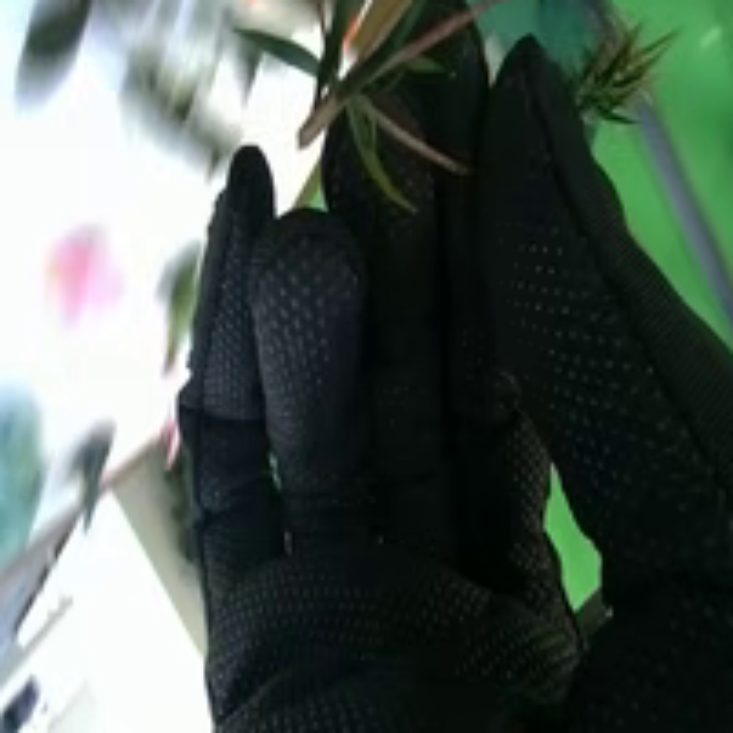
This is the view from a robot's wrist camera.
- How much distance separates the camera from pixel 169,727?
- 121.7 in, roughly.
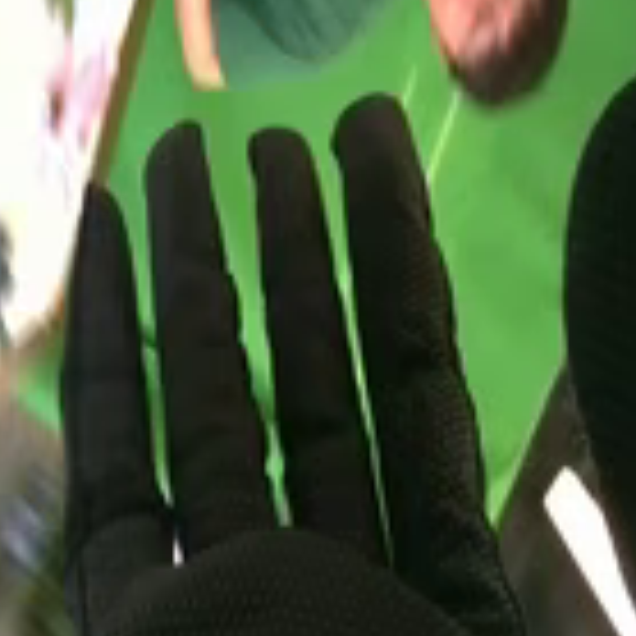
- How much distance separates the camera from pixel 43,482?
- 114.4 in, roughly.
